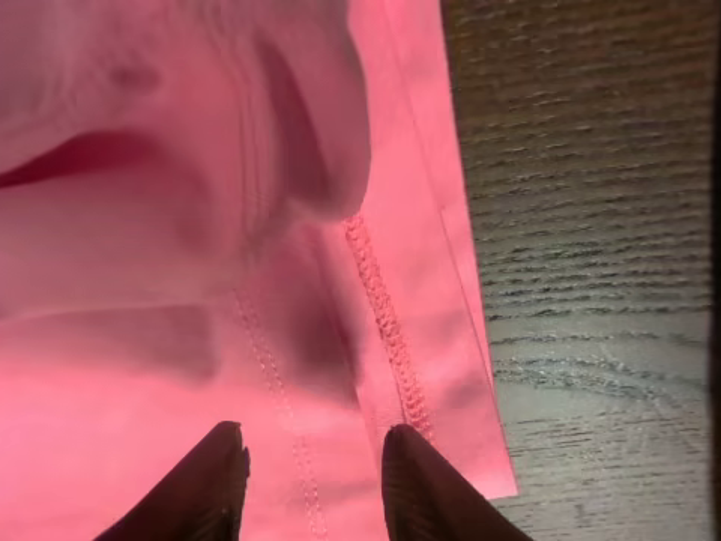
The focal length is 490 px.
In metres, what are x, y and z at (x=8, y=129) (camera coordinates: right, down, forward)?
(-0.066, -0.026, 0.085)

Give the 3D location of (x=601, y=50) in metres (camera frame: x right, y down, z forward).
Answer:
(0.043, -0.039, 0.090)

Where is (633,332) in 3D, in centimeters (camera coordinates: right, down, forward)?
(5.9, 1.4, 11.2)

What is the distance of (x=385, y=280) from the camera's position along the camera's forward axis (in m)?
0.103

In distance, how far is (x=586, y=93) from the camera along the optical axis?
0.305ft

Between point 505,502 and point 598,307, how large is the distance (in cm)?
5.7

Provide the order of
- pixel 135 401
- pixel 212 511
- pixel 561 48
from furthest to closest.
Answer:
pixel 135 401 > pixel 561 48 > pixel 212 511

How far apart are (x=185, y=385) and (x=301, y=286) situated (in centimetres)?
3.7

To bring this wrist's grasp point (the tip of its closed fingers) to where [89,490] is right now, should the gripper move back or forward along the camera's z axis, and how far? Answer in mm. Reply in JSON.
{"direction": "forward", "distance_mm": 26}

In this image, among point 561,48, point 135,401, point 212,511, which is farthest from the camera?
point 135,401

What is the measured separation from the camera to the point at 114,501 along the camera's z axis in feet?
0.400

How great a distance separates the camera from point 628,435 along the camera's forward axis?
0.402 feet

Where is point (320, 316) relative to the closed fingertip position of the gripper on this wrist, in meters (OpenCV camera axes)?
(0.001, -0.025, 0.011)

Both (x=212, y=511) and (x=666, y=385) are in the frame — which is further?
(x=666, y=385)

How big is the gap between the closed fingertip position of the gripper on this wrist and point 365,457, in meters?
0.030

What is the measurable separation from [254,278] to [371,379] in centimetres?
3.5

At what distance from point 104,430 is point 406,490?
0.256ft

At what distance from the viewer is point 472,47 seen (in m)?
0.089

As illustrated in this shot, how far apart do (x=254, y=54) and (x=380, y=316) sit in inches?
2.26

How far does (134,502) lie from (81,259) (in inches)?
2.73

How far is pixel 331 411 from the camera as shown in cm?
11.4

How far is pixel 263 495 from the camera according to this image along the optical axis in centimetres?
12.3

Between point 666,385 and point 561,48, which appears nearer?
point 561,48

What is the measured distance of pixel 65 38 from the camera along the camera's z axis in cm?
8.0

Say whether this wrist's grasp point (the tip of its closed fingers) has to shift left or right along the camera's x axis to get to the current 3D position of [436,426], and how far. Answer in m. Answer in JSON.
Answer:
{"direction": "right", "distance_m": 0.027}

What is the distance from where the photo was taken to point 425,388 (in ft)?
0.372
